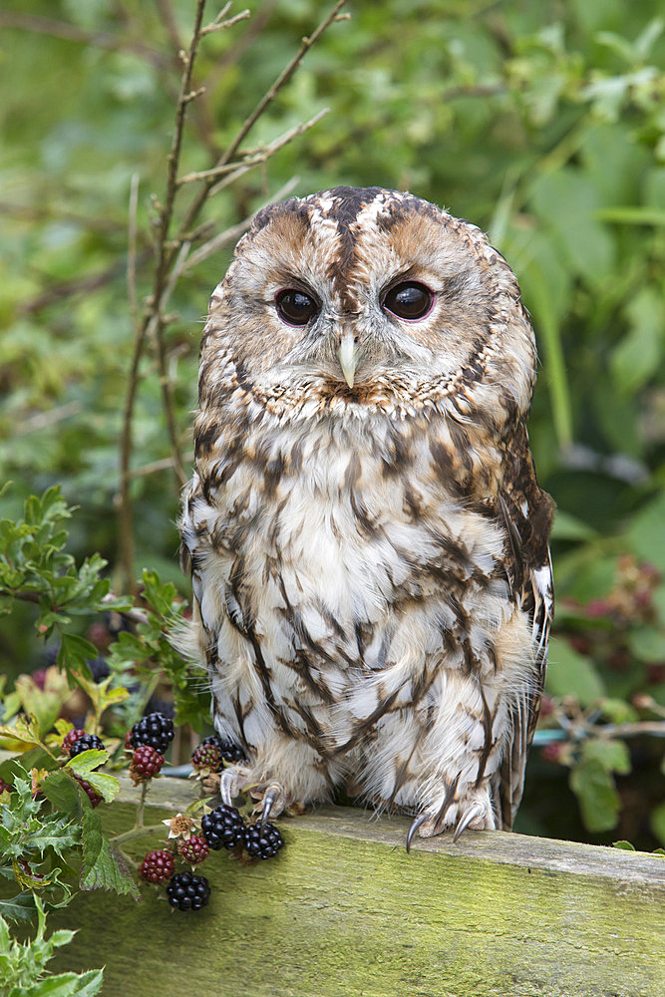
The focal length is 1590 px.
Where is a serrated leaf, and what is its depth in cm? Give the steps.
Pixel: (103, 861)
Edge pixels: (84, 814), (136, 899)
Size in pixels = √((136 − 84)² + (899 − 814)²) = 100 px
Real size ≈ 4.4 cm
Depth = focal length × real size ÷ size in pixels = 1590 × 4.4 ÷ 100 = 70.0 cm
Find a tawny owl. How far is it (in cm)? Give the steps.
Pixel: (370, 511)
Edge pixels: (350, 187), (410, 835)
Size in pixels = √((410 − 350)² + (835 − 187)²) = 651 px
Real size ≈ 32.4 cm
Depth = focal length × real size ÷ size in pixels = 1590 × 32.4 ÷ 651 = 79.1 cm
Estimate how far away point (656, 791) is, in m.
1.156
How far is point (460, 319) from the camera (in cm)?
79.1
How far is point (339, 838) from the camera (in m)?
0.755
